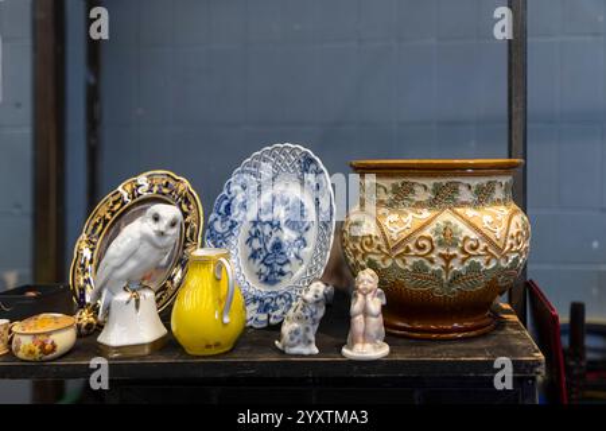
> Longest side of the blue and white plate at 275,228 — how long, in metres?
Approx. 0.259m.
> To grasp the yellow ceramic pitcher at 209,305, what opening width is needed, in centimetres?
Approx. 8.6cm.
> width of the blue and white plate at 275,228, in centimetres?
Approx. 17.6cm.
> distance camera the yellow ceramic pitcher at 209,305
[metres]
Approx. 0.959m.
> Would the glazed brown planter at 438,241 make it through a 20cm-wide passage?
Nope.
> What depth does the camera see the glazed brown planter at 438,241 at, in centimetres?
Approx. 96.7cm.
